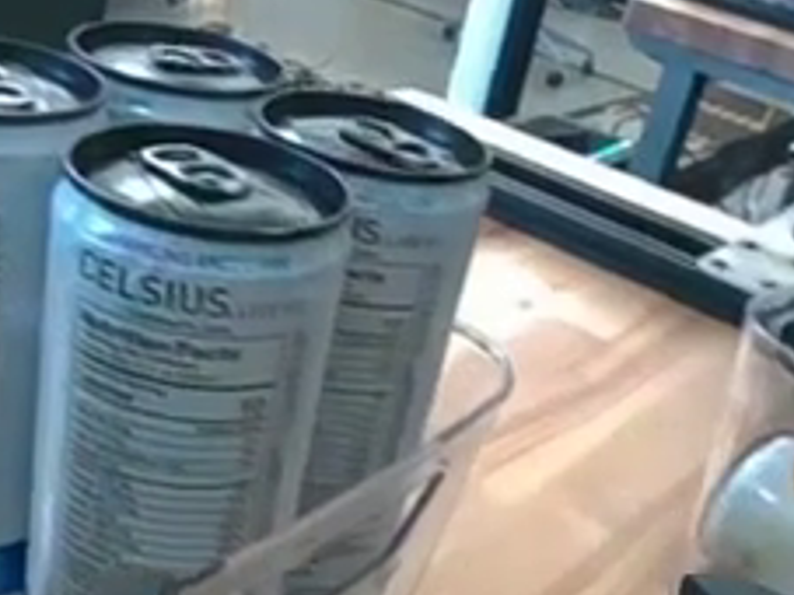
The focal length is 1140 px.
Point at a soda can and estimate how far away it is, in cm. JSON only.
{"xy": [187, 75], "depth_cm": 27.3}
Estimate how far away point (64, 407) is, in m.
0.214
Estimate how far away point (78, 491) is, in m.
0.220
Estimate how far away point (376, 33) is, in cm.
444.2
